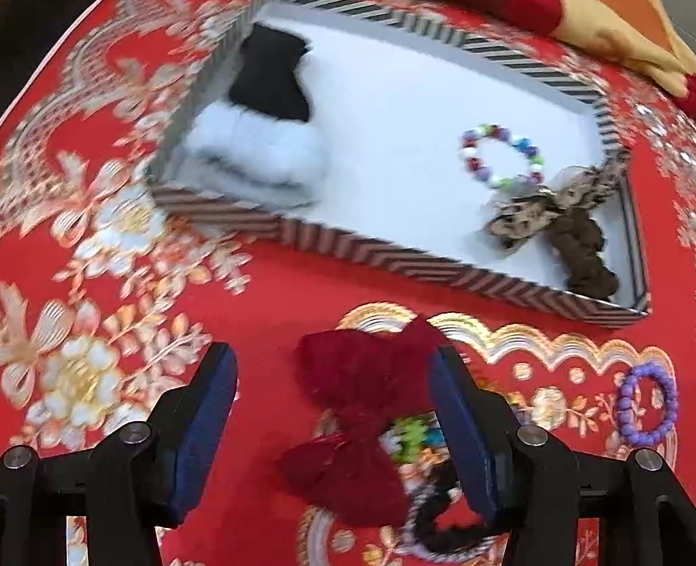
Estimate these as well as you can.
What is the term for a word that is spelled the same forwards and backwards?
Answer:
A palindrome
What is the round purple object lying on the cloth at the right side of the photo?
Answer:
A beaded bracelet
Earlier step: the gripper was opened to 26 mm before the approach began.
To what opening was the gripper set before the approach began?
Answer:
The gripper was opened to 26 mm before the approach began.
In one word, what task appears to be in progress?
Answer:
Sorting
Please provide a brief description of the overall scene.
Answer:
A gripper with two dark fingers is positioned above a red cloth decorated with floral and scalloped patterns. A shallow box with a striped rim holds several small accessories, including a beaded bracelet. More accessories, among them a dark red bow, lie on the cloth outside the box.
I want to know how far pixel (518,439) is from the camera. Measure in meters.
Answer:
0.079
